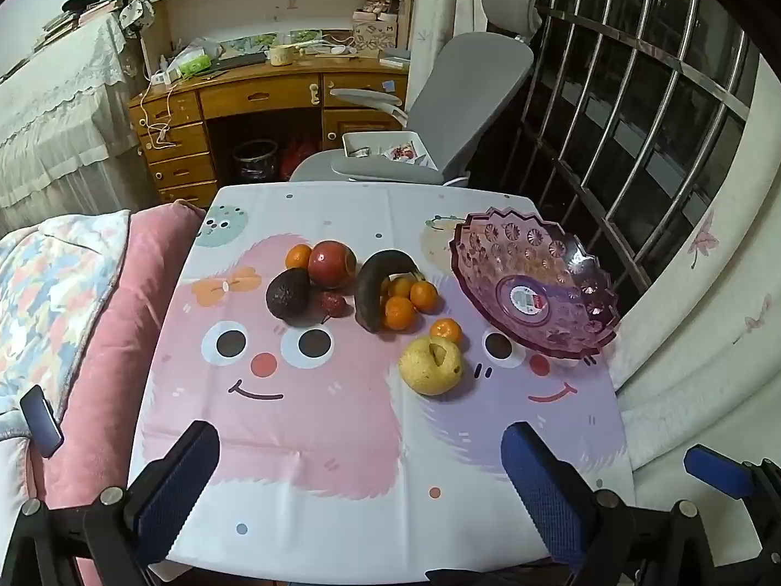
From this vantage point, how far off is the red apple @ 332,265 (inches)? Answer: The red apple @ 332,265 sits about 16.9 inches away.
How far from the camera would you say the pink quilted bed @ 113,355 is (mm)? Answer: Depth: 556 millimeters.
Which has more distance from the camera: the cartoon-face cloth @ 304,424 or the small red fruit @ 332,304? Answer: It's the small red fruit.
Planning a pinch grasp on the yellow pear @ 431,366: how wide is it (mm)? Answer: Roughly 72 millimeters.
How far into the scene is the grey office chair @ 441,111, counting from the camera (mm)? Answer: Roughly 760 millimeters.
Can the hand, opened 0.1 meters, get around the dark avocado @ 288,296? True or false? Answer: true
